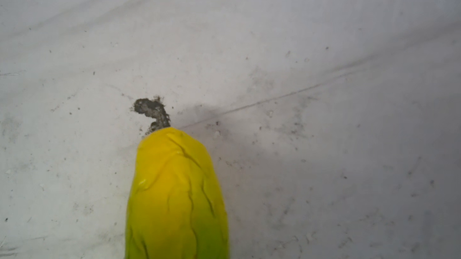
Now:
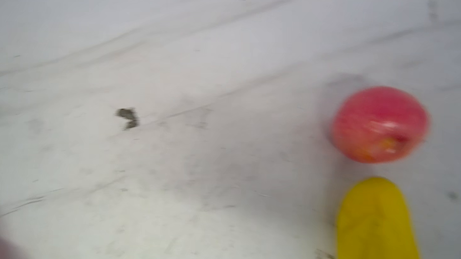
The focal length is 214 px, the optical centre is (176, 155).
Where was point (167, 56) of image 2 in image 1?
[221, 2]
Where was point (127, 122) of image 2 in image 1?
[151, 122]
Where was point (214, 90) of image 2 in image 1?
[318, 58]
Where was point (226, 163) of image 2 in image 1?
[354, 209]
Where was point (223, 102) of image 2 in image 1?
[340, 82]
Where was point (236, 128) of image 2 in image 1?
[373, 135]
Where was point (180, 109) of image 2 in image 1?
[249, 97]
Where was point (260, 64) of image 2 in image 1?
[420, 0]
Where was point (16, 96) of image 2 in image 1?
out of view
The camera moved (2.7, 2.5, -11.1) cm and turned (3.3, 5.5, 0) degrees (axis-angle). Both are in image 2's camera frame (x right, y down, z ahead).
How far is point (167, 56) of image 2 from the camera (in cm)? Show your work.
Match in image 1: (221, 2)
Lens distortion: small, but non-square pixels can throw off triangulation
Depth ≈ 26.7 cm
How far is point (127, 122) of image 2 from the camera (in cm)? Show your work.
Match in image 1: (151, 122)
Lens distortion: small
With the camera's turn undone = (151, 122) rotated by (-3.3, -5.5, 0) degrees = (130, 134)
Shift in y = 134 − 122 = 12 px
Pixels from centre = 134 − 155 = -21 px
Depth = (focal length × move down − pixels from centre × move ahead) ÷ shift = (214 × 2.5 − (-21) × (-11.1)) ÷ 12 = (535 − 233.1) ÷ 12 = 301.9 ÷ 12 = 25.2 cm
